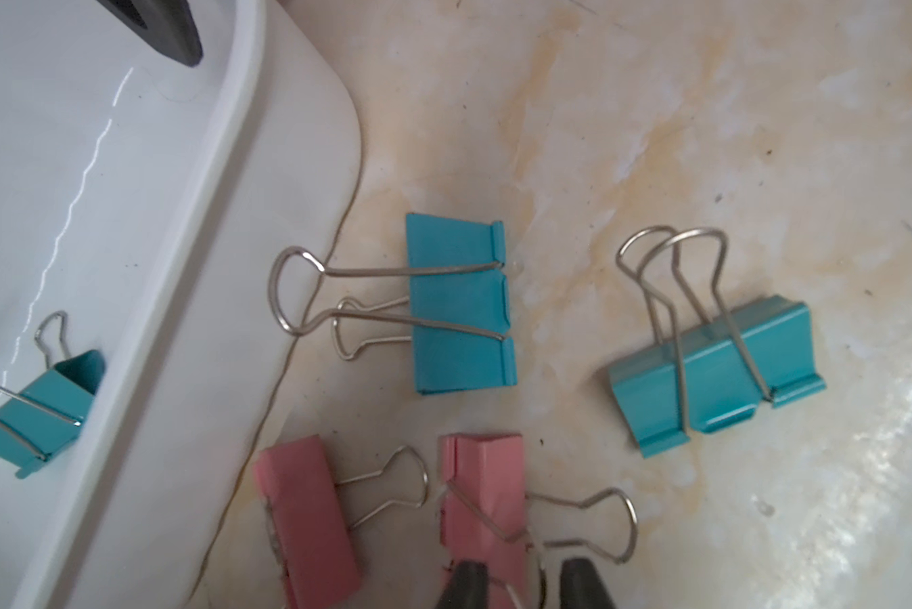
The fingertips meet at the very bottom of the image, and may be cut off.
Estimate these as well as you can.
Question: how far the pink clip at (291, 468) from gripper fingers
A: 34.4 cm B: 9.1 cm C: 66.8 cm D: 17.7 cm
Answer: B

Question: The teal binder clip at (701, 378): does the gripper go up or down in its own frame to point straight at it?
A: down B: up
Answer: B

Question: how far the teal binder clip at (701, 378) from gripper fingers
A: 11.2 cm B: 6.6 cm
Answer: B

